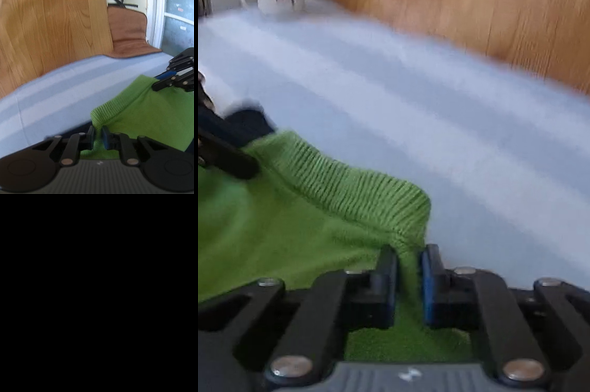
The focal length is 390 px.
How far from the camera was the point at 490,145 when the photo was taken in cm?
28.2

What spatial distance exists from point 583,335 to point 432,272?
0.048 m

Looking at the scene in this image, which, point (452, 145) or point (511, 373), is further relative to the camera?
point (452, 145)

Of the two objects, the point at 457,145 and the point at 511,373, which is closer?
the point at 511,373

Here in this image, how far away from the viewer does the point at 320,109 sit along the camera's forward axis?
30.1cm

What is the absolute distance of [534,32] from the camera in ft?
1.322

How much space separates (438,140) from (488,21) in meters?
0.254

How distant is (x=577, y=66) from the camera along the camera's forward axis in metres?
0.378

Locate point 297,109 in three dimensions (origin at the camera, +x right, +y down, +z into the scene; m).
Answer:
(-0.077, -0.067, 0.298)

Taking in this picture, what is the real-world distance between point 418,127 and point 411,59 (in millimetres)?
175

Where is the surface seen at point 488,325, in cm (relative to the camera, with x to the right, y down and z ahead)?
(1.8, 2.5, 7.2)

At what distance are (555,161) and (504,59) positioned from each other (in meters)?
0.229

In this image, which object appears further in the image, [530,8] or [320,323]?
[530,8]

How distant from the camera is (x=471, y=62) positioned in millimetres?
440

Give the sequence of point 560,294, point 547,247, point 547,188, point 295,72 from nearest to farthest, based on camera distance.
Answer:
point 560,294 < point 547,247 < point 547,188 < point 295,72

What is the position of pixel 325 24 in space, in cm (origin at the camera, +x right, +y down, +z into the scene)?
(-10.7, -25.6, 54.8)

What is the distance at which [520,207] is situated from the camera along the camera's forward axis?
0.232 m

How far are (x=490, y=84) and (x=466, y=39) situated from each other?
132mm

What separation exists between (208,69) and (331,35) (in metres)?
0.191

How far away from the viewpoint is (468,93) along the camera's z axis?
359mm

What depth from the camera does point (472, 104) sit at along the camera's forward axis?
33.7cm

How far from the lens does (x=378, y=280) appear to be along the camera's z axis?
0.103 metres

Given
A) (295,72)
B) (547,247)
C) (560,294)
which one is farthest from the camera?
(295,72)
